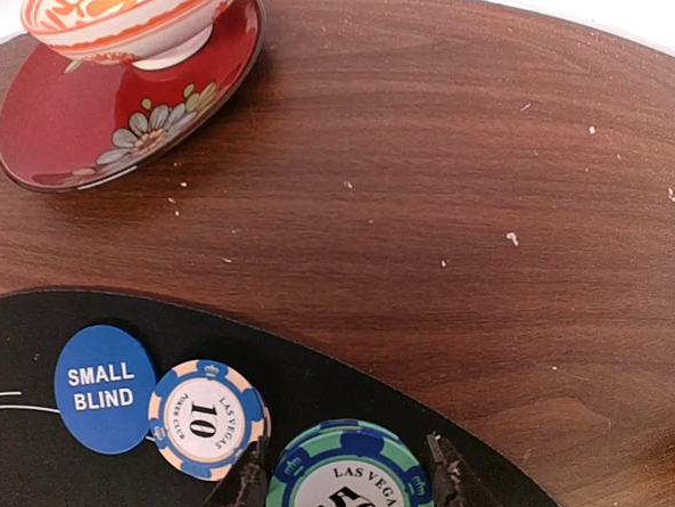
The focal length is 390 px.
### checking depth order, point [640, 240] or point [537, 472] nearer the camera?
point [537, 472]

### Less than 50 centimetres from the camera: is that where point [647, 29] is? Write 1 for yes and 0 for no.
1

### Let me know the depth of point [264, 187]. [cm]
15.1

### camera to point [177, 358] distance pls
[cm]
12.6

### More than 10 centimetres between the camera and point [120, 317]? Write 1 for yes and 0 for no.
1

### Camera-to-point [472, 230] range? [cm]
14.5

